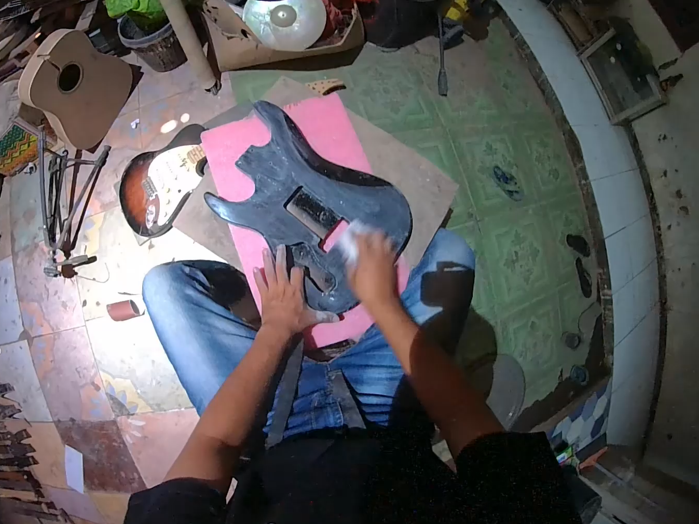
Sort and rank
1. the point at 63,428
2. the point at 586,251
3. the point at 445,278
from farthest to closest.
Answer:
the point at 586,251, the point at 63,428, the point at 445,278

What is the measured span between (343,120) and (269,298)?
0.431m

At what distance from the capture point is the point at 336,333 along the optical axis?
701mm

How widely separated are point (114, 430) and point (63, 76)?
1310 millimetres

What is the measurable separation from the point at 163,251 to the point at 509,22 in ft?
7.000

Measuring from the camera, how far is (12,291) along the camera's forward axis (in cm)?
77.5

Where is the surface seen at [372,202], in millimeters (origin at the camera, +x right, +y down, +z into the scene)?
(49, -119, 636)

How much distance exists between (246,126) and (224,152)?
0.079 metres

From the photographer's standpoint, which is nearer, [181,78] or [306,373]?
[306,373]

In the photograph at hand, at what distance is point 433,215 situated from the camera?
2.339 feet

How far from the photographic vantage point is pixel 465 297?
0.614 meters

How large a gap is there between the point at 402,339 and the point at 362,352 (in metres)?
0.102

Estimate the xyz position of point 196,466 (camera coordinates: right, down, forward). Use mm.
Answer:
(-168, 245, 286)

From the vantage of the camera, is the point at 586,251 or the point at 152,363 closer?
the point at 152,363

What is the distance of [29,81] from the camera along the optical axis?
43.3cm

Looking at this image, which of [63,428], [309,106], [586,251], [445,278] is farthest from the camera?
[586,251]

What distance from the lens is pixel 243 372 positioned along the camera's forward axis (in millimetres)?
438

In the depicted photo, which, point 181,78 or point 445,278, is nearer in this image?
point 445,278

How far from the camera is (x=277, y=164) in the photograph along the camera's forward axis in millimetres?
604

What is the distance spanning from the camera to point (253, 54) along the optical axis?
89.6 cm

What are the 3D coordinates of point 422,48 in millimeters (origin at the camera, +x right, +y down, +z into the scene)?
(371, -935, 1169)

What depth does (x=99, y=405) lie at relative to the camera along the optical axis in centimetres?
86.0

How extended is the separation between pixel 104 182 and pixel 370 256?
105.8 centimetres
